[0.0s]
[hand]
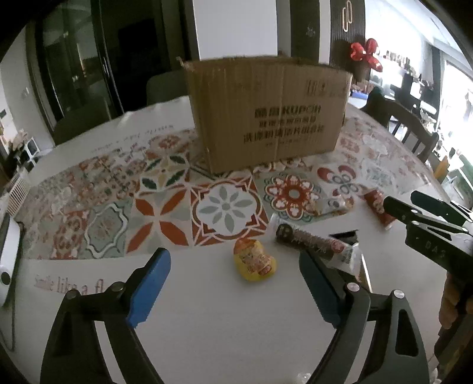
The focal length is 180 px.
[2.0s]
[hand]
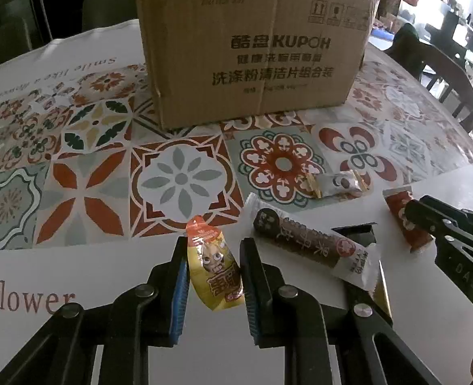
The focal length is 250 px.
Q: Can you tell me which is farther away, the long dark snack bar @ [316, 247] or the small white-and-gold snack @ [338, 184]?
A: the small white-and-gold snack
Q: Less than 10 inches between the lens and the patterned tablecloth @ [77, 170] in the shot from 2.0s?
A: yep
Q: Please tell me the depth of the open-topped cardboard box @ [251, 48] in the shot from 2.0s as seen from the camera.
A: 7.2 inches
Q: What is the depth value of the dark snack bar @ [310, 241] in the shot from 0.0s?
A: 6.5 inches
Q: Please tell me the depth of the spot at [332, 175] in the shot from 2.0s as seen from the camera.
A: 8.0 inches
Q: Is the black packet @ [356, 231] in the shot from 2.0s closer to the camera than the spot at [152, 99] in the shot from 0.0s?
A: yep
